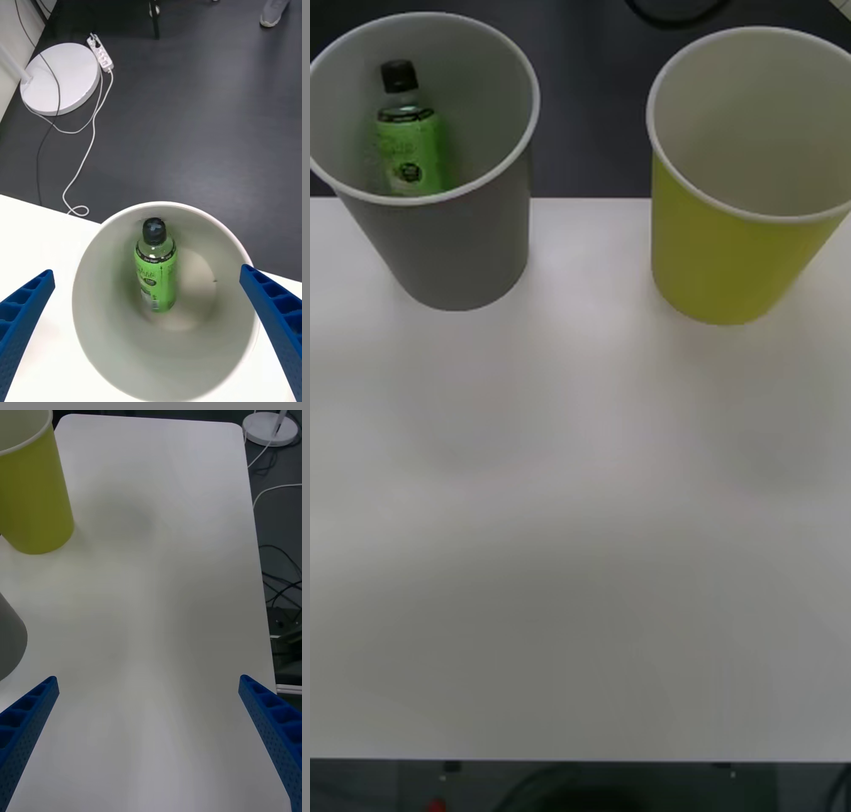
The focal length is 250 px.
1. How far would I have to move to get from pixel 268,40 to the gray bin at 101,314 in a straight line?
a) 83cm
b) 178cm
b) 178cm
2. Is pixel 224,377 located more distant from the camera compared to the gray bin at 101,314?
a) No
b) Yes
a) No
3. So is the plastic bottle at 155,276 further from the camera than 50cm, would you say?
a) No
b) Yes
a) No
4. Distance of pixel 87,174 from the lens?
a) 139cm
b) 54cm
c) 87cm
a) 139cm
5. Check: pixel 262,108 nearer than 300cm to camera?
a) Yes
b) No
a) Yes
6. Tell me the distance from the viewpoint to pixel 87,227.
a) 27cm
b) 54cm
b) 54cm
